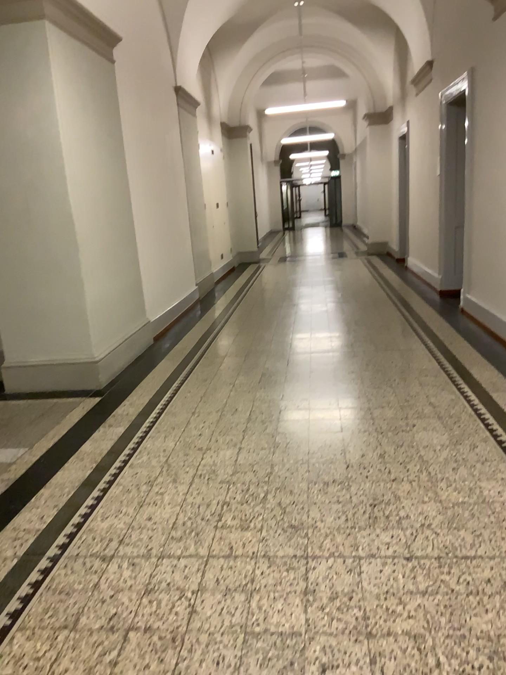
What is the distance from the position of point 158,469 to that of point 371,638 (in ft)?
5.13

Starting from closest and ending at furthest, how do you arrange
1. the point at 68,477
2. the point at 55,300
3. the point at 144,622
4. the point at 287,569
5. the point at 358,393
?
the point at 144,622 < the point at 287,569 < the point at 68,477 < the point at 358,393 < the point at 55,300

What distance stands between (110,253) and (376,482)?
10.5 ft

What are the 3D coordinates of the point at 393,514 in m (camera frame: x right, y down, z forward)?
(0.63, 0.82, 2.49)

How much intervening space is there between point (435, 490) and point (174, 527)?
4.03 ft

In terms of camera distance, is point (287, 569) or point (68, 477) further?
point (68, 477)

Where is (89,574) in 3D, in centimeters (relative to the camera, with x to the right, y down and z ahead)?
(-64, 96, 221)

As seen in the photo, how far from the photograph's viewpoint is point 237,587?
207 cm

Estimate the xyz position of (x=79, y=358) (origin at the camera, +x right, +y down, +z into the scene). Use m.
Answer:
(-1.42, 0.23, 4.59)

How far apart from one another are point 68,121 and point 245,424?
2.77 metres

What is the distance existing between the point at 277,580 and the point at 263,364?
2.85 meters

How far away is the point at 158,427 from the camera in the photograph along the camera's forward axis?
3.66 metres

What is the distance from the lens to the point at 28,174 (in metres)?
4.26

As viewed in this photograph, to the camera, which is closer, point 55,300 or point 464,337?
point 55,300

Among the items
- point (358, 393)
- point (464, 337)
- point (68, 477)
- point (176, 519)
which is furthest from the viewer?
point (464, 337)

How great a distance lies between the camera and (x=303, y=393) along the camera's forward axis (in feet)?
13.5

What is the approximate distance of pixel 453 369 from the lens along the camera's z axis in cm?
428

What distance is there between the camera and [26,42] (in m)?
4.07

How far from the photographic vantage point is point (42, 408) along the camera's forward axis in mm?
4246

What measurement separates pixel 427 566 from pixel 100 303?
3.47 meters

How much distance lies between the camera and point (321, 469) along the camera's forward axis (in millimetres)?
2947

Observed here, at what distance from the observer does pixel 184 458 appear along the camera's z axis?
3174 mm
